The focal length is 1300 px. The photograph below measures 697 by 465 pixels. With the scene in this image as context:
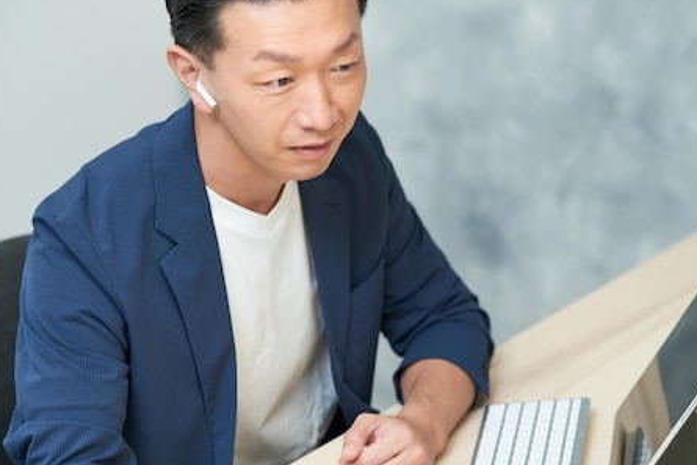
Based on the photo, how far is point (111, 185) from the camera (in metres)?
1.61

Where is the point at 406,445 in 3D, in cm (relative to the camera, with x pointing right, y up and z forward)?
(7, -24, 148)

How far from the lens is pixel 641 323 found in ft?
6.01

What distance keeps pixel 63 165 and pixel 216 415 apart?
168 centimetres

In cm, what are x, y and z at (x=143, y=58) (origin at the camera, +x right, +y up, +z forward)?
(-52, 44, 335)

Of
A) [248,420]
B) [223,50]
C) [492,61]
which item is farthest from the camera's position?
[492,61]

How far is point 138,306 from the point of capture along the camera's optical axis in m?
1.57

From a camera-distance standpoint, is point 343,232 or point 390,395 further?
point 390,395

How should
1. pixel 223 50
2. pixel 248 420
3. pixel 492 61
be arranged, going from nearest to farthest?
1. pixel 223 50
2. pixel 248 420
3. pixel 492 61

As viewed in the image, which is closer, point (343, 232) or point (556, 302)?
point (343, 232)

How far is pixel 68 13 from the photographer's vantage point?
3146 millimetres

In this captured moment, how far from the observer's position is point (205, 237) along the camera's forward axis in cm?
164

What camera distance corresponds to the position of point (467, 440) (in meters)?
1.61

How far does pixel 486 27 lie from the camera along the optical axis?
295 cm

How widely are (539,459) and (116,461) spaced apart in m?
0.49

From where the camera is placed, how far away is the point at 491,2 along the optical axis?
292 centimetres

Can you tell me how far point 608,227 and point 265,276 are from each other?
1.37 m

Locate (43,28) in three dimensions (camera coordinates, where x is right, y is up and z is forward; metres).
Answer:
(-0.72, 0.48, 3.10)

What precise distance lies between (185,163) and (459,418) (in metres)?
0.48

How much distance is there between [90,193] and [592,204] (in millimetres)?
1578

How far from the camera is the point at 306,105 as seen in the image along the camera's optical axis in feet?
4.87

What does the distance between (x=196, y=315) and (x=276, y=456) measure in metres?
0.35

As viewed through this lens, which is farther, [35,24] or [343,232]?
[35,24]
